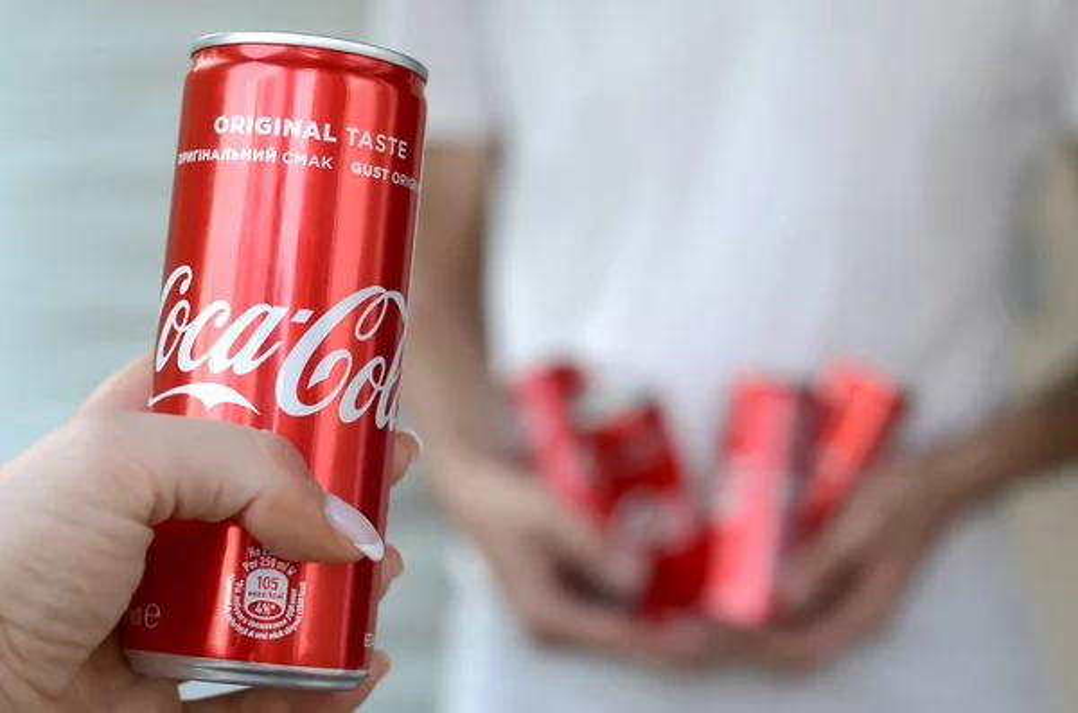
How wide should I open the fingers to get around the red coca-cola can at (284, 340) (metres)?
0.051 metres.
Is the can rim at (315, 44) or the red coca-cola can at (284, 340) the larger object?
The red coca-cola can.
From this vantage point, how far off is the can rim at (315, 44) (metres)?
0.470 metres.
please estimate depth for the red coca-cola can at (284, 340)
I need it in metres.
0.462 metres.
